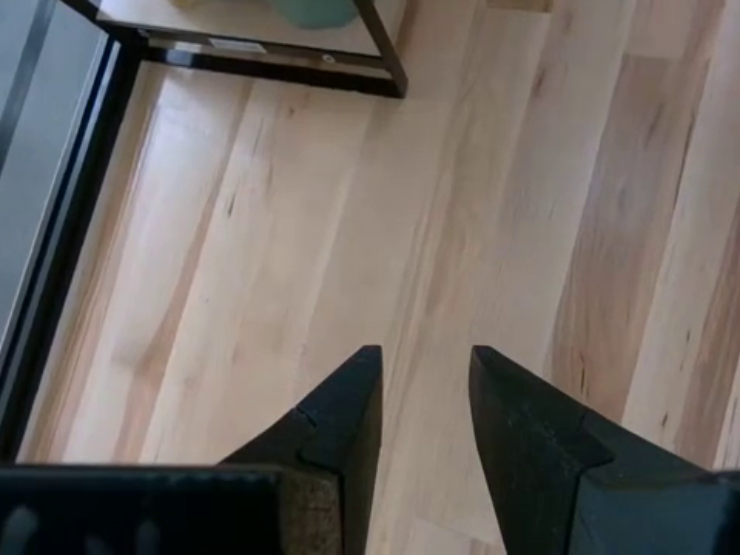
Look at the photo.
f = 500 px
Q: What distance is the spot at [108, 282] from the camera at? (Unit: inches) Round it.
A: Depth: 14 inches.
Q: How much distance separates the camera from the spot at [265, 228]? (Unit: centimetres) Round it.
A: The depth is 32 centimetres.
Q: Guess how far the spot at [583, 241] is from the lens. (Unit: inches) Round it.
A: Looks like 10 inches.
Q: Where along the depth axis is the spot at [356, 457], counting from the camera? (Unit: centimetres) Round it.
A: Looks like 7 centimetres.
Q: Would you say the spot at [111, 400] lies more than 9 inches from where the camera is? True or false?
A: true
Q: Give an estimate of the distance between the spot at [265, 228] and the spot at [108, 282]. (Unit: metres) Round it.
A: They're about 0.12 metres apart.
